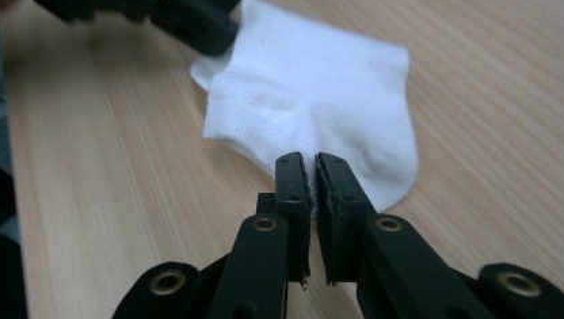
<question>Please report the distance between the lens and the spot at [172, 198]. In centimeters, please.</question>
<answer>12.8</answer>
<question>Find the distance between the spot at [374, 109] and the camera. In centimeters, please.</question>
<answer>9.8</answer>
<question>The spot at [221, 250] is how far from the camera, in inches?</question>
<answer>4.5</answer>
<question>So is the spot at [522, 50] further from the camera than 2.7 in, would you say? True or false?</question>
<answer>true</answer>
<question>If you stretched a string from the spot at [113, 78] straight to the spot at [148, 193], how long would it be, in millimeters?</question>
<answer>80</answer>
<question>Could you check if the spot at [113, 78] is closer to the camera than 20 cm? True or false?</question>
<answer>true</answer>
